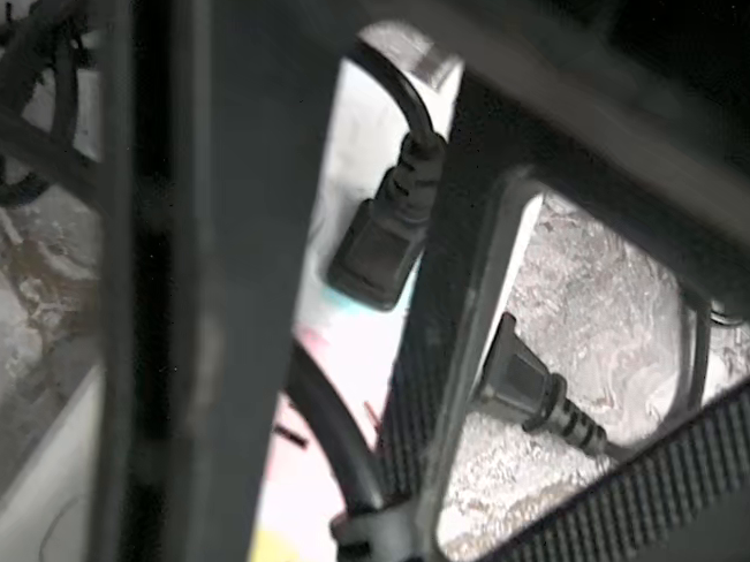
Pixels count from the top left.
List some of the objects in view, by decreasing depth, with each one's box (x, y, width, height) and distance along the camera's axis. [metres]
black power cord: [472, 282, 241, 181], 0.205 m
black power plug: [474, 313, 152, 147], 0.205 m

